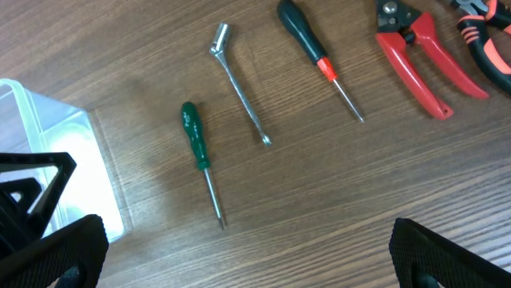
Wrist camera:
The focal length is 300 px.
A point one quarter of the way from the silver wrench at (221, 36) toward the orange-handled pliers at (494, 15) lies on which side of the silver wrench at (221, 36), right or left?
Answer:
right
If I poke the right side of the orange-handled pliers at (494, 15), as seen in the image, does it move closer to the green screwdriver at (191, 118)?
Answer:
yes
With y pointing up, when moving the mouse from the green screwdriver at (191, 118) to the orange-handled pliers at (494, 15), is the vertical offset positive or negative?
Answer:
positive
